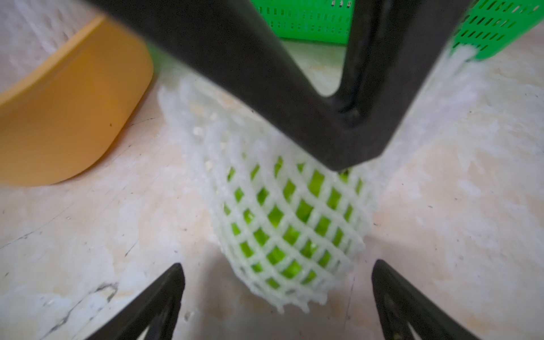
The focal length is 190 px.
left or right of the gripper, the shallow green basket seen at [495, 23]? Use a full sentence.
For alignment with the shallow green basket seen at [495, 23], the direction of travel is right.
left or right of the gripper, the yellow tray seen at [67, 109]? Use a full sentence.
For alignment with the yellow tray seen at [67, 109], the direction of travel is left.
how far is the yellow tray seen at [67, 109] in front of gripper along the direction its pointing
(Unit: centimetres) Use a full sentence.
Counting only the direction the gripper points, the yellow tray seen at [67, 109] is ahead of the jaw tips by 4.5 cm.
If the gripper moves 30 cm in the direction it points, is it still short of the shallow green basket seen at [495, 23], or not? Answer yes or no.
No.
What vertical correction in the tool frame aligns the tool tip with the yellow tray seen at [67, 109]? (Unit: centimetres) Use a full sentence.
The gripper's vertical error to the yellow tray seen at [67, 109], expressed in its own frame, is 6.7 cm up.
